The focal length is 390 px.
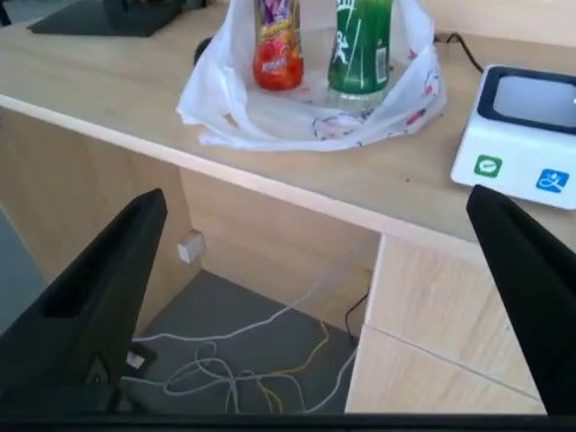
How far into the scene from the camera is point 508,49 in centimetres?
57.8

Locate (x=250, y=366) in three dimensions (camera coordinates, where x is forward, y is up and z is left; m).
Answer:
(1.244, -0.475, 0.117)

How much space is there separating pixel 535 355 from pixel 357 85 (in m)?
0.386

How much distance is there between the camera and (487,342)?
34.7 centimetres

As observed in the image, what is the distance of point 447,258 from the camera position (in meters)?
0.304

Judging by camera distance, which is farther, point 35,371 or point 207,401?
point 207,401

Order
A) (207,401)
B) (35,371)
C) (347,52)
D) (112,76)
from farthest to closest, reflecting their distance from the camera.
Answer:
(207,401)
(112,76)
(347,52)
(35,371)

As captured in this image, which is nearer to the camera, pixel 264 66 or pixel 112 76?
pixel 264 66

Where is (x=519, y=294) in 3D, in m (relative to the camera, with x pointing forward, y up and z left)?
(0.099, -0.020, -0.059)

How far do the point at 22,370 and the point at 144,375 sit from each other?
4.428ft

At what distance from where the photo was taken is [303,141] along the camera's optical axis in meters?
0.373

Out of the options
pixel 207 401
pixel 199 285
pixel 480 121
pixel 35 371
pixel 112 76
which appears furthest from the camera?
pixel 199 285

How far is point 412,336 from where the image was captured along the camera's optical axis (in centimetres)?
39.8

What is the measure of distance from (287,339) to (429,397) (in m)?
0.868

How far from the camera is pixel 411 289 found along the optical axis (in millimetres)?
351

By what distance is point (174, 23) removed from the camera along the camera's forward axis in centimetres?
71.3

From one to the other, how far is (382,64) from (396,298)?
0.816ft

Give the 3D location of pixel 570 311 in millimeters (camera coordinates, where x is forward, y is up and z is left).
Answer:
(78, -19, -57)

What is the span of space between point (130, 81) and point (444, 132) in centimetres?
41.1

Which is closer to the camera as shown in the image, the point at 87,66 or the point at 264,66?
the point at 264,66

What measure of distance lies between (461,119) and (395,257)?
19.8 centimetres

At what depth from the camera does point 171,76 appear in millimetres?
547

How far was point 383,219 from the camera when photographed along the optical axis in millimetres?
320
